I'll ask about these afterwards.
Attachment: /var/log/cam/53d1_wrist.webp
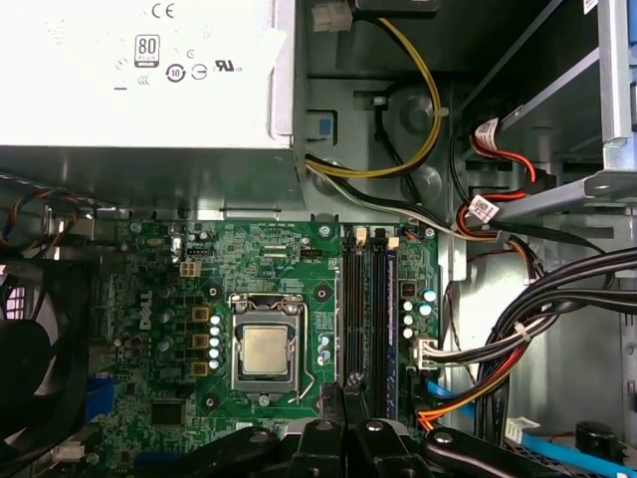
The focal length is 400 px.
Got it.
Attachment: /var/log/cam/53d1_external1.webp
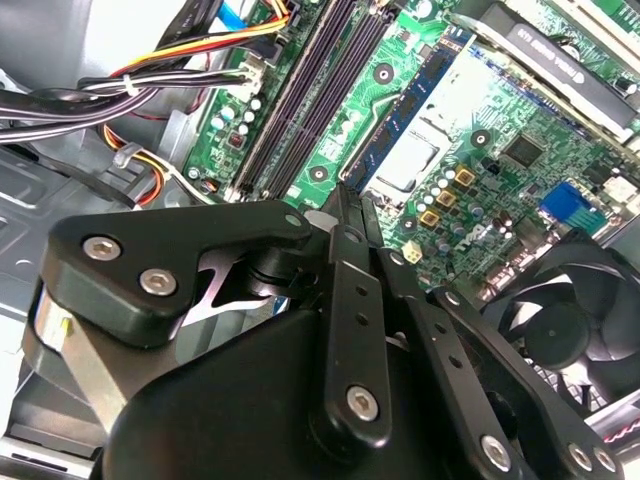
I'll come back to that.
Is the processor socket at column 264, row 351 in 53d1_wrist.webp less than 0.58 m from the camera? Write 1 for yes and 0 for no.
1
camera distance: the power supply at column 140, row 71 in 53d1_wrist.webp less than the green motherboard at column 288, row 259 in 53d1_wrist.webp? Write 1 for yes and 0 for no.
1
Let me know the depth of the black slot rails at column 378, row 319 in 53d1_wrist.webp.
0.264 m
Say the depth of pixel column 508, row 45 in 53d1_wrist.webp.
0.231 m
